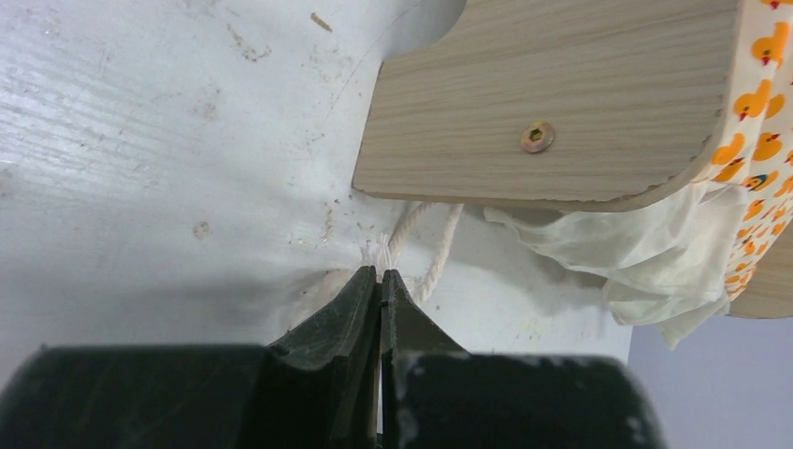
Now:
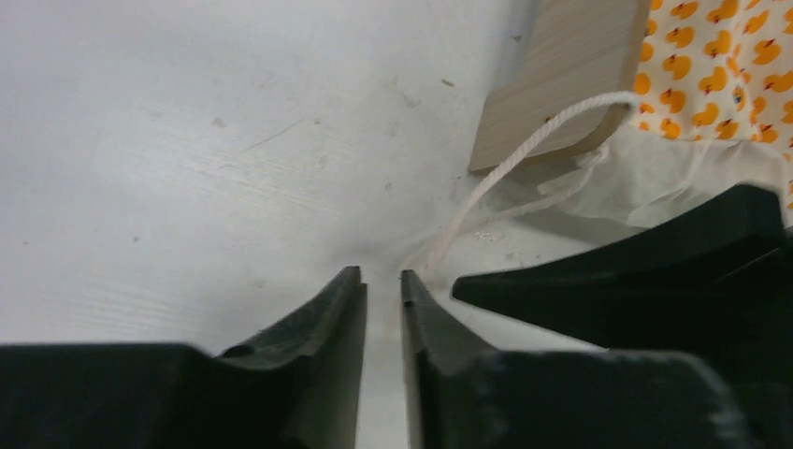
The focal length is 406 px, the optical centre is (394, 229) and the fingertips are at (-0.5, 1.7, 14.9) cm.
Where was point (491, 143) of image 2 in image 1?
[397, 148]
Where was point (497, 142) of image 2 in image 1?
[411, 150]
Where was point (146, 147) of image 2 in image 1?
out of view
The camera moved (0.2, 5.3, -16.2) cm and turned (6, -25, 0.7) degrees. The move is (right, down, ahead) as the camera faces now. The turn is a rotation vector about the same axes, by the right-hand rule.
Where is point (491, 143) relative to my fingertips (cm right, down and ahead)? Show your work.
In image 1: (397, 148)
Lens distortion: small
Without the rotation = (397, 148) rotated by (-6, 25, -0.7) degrees = (585, 185)
Parallax in x = 585 - 491 = 94 px
Pixels from centre = 585 - 394 = 191 px
Depth = (focal length × move right - pixels from centre × move ahead) / parallax = (406 × 0.2 - 191 × (-16.2)) / 94 = (81.2 - (-3094.2)) / 94 = 3175.4 / 94 = 33.8 cm
Right of the camera = (x - centre x) × depth / focal length = (491 - 394) × 33.8 / 406 = 8.1 cm
Down from the camera = (y - centre y) × depth / focal length = (143 - 229) × 33.8 / 406 = -7.2 cm
Offset = (right, down, depth) - fingertips = (8.1, -7.2, 33.8) - (-0.5, 1.7, 14.9) = (8.6, -8.9, 18.9) cm
Between the fingers? no
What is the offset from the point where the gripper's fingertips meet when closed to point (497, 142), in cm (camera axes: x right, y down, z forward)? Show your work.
In image 1: (411, 150)
Lens distortion: small
Without the rotation = (411, 150) rotated by (-6, 25, -0.7) degrees = (602, 186)
Parallax in x = 602 - 497 = 105 px
Pixels from centre = 602 - 394 = 208 px
Depth = (focal length × move right - pixels from centre × move ahead) / parallax = (406 × 0.2 - 208 × (-16.2)) / 105 = (81.2 - (-3369.6)) / 105 = 3450.8 / 105 = 32.9 cm
Right of the camera = (x - centre x) × depth / focal length = (497 - 394) × 32.9 / 406 = 8.3 cm
Down from the camera = (y - centre y) × depth / focal length = (142 - 229) × 32.9 / 406 = -7.0 cm
Offset = (right, down, depth) - fingertips = (8.3, -7.0, 32.9) - (-0.5, 1.7, 14.9) = (8.8, -8.7, 18.0) cm
Between the fingers? no
